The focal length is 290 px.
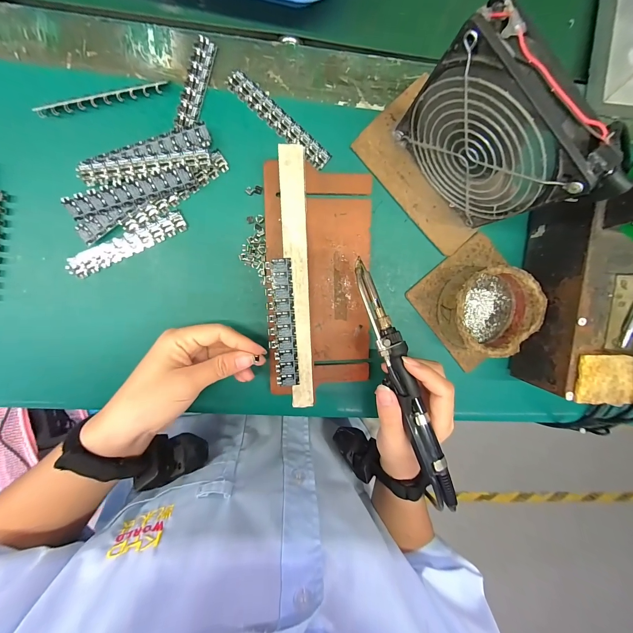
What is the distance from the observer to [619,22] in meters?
0.262

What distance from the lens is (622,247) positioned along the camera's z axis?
0.230 meters

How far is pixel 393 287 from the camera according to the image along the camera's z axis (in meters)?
0.291

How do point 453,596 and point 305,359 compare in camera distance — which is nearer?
point 305,359

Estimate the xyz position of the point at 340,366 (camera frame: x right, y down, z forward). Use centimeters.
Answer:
(2.4, 5.0, 29.0)

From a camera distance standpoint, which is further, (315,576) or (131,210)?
(131,210)

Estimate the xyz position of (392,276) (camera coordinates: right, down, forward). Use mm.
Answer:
(77, -40, 291)

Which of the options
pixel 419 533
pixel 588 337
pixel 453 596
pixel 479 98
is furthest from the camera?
pixel 419 533

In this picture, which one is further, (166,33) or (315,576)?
(166,33)

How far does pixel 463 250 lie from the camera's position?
291mm

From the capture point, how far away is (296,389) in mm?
255

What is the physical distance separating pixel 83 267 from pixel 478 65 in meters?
0.334

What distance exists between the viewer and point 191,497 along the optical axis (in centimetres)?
21.8

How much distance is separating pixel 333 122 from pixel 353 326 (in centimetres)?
19.3

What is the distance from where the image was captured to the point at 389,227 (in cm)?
28.3

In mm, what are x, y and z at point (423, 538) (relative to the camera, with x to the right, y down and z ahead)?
(121, 250, 324)

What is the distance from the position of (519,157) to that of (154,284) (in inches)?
12.06

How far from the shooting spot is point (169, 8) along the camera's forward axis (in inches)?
9.98

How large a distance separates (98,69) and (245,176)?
153 millimetres

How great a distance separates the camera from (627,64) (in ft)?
0.864

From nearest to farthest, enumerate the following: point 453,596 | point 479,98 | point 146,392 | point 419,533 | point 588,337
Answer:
point 479,98
point 146,392
point 588,337
point 453,596
point 419,533

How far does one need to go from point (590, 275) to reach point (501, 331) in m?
0.088
